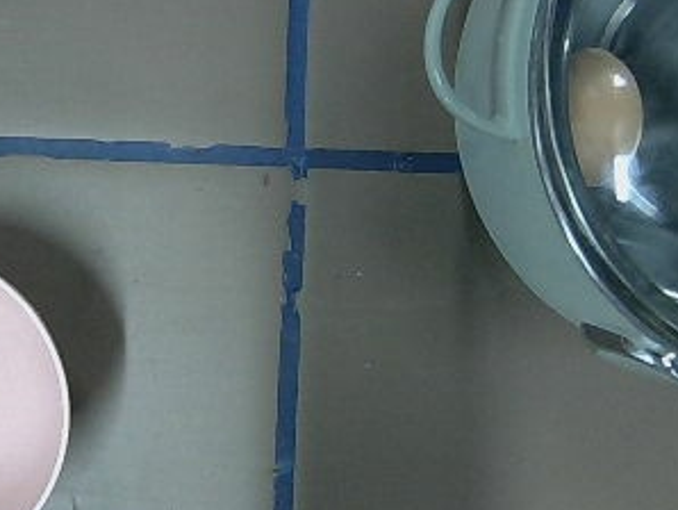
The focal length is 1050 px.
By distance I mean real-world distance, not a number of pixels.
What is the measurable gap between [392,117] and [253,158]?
0.233 feet

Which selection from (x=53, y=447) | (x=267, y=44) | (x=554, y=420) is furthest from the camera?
(x=554, y=420)

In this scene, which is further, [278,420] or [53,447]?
[278,420]

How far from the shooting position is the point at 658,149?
50.0cm

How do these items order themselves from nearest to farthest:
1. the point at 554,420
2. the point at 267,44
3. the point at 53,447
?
the point at 53,447 → the point at 267,44 → the point at 554,420

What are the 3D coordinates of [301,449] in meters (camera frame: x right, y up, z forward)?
(-0.019, -0.097, 0.533)

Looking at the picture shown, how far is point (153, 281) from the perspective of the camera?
1.696 feet

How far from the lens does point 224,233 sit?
0.518m

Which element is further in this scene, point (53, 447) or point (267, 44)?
point (267, 44)

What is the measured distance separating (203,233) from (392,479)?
156 millimetres

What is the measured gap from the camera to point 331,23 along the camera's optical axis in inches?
20.26

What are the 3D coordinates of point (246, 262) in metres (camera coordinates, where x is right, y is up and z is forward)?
(-0.046, -0.004, 0.521)

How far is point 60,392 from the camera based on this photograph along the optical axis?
1.557ft

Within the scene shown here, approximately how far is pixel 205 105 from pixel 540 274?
0.178m

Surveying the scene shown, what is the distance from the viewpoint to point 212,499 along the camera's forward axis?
1.741 feet

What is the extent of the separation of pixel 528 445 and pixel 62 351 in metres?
0.238

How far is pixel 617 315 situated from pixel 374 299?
14.5 centimetres

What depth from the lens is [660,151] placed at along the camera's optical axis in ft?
1.643

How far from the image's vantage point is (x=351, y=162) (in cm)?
52.2

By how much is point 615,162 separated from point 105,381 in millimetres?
260

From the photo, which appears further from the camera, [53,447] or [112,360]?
[112,360]

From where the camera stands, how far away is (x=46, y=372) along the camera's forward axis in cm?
49.0

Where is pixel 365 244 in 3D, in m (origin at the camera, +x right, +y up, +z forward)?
(0.013, 0.005, 0.527)
